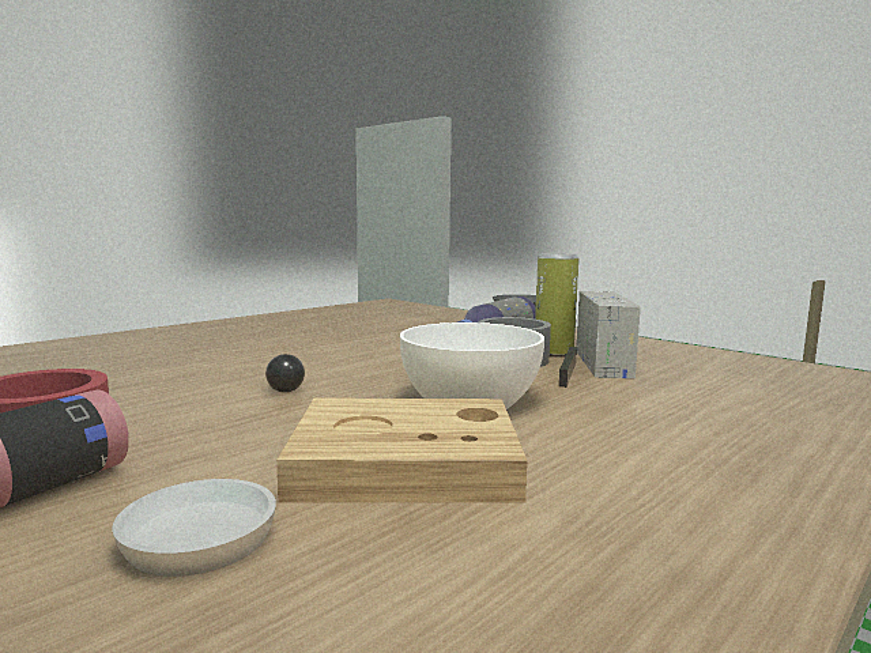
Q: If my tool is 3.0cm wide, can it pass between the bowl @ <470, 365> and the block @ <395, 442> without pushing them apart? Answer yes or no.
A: No.
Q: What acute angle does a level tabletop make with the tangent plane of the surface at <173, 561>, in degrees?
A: 75
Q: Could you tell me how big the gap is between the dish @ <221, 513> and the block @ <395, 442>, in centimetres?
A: 1.2
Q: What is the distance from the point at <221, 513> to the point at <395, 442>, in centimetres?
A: 11.7
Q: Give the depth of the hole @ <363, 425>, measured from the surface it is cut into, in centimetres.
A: 0.3
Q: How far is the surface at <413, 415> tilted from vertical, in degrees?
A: 90
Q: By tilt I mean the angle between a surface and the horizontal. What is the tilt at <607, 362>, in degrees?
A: 90
